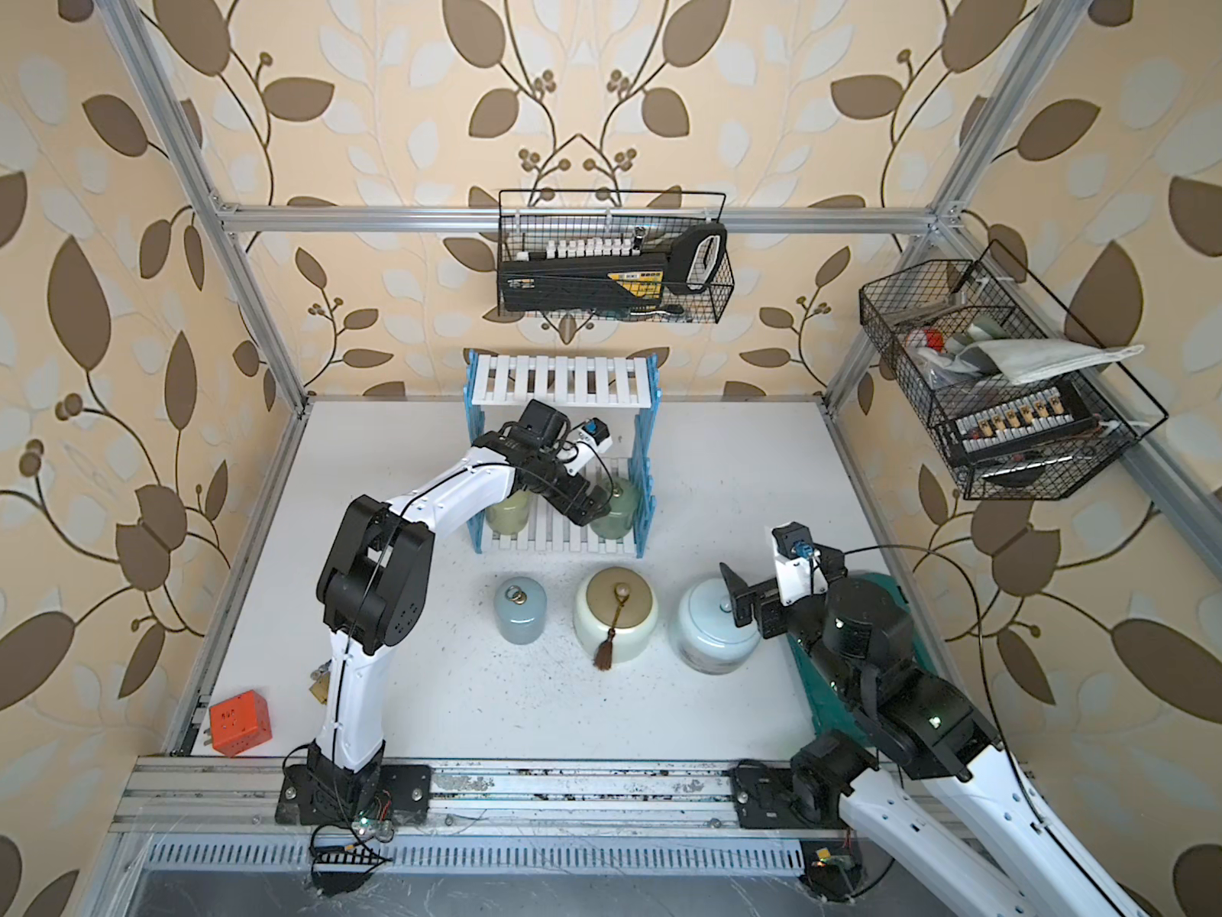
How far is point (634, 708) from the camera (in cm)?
83.8
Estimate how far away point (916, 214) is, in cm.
92.8
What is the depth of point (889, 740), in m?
0.498
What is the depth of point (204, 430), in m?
0.938
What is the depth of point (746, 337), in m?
1.134
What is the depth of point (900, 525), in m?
1.074
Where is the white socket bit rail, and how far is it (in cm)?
(556, 250), 84.5 cm
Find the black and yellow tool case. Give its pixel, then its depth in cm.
(693, 265), 88.4 cm
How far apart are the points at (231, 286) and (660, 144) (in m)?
0.774
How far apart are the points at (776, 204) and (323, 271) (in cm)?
79.7
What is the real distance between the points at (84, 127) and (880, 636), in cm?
105.6
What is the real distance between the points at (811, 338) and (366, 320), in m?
0.893
